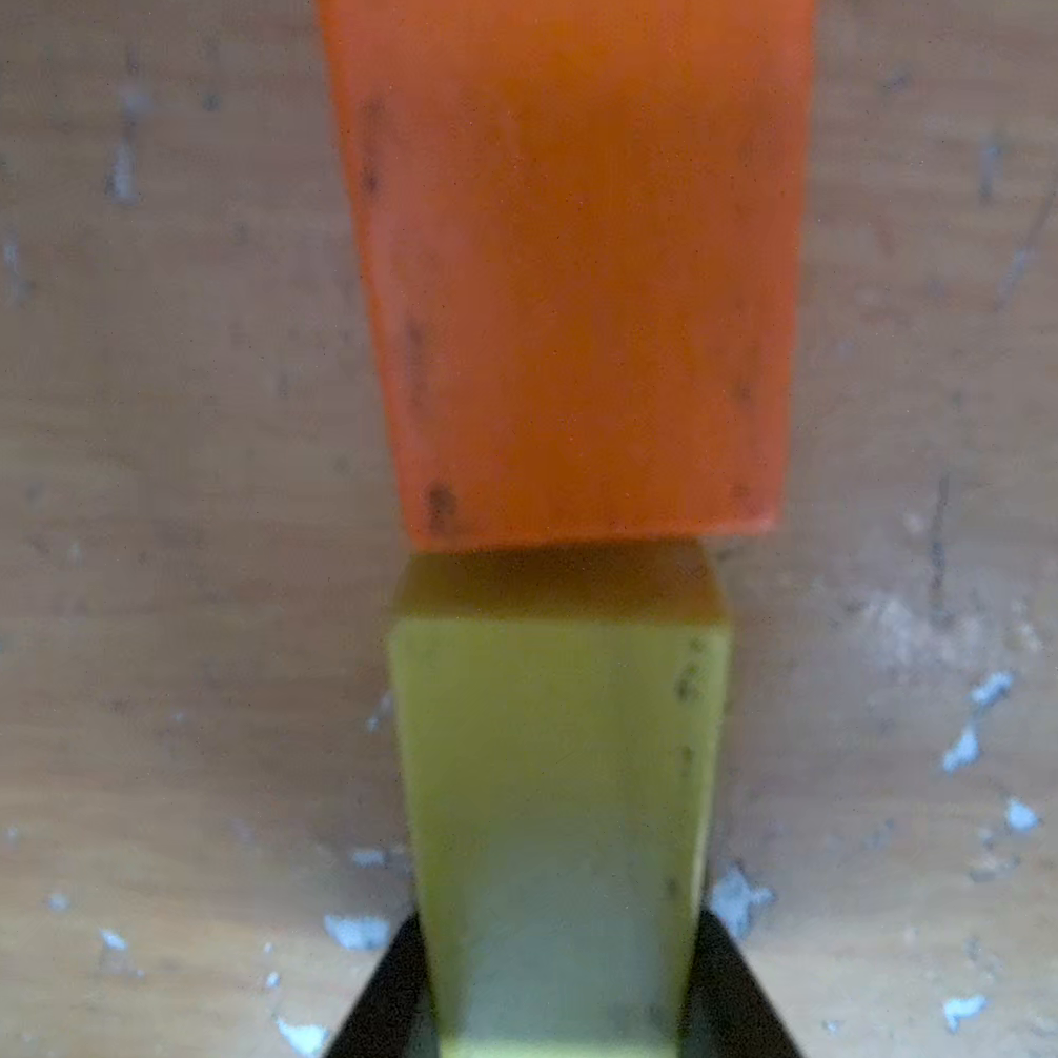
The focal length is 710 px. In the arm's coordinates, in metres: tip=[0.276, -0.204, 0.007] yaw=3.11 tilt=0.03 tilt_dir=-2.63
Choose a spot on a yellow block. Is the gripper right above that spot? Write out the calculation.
Yellow block: pixel (541, 1055)
Spot straight below the gripper: (548, 949)
Offset right in the picture ≈ -0.001 m
Offset up in the picture ≈ 0.001 m
Picture right, in the arm's axes = (cos(yaw), sin(yaw)) = (cos(3.11), sin(3.11)) = (-1.000, 0.032)
Picture up, in the arm's axes = (-sin(yaw), cos(yaw)) = (-0.032, -1.000)
Move = offset right × picture right + offset up × picture up = -0.001 × (-1.000, 0.032) + 0.001 × (-0.032, -1.000) = (0.001, -0.001) m
Goal = tip + move = (0.276, -0.204) + (0.001, -0.001) = (0.277, -0.205) m
Length of the move = √(0.001² + (-0.001)²) = 0.001 m
Lined up (within 0.02 m)? 0.001 < 0.02, so yes
